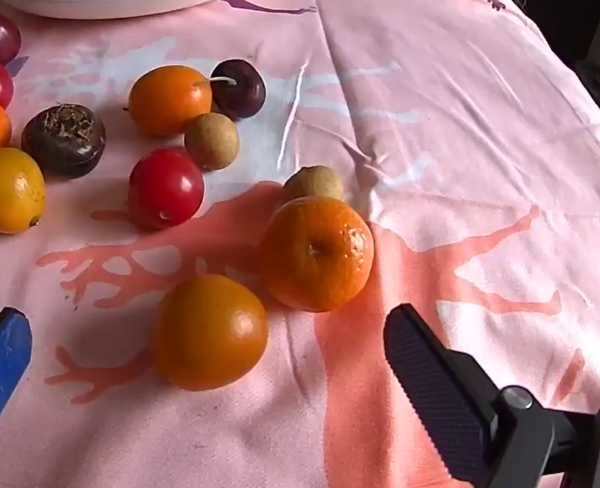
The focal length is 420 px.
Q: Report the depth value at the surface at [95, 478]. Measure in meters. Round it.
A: ~0.11 meters
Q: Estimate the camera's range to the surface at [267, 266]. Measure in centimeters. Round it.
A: ~14 centimeters
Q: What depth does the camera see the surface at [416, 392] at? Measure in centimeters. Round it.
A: ~10 centimeters
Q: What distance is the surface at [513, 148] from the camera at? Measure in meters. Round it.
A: ~0.24 meters
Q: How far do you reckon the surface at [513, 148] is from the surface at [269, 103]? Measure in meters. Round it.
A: ~0.16 meters
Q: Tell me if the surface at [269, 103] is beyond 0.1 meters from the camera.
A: yes
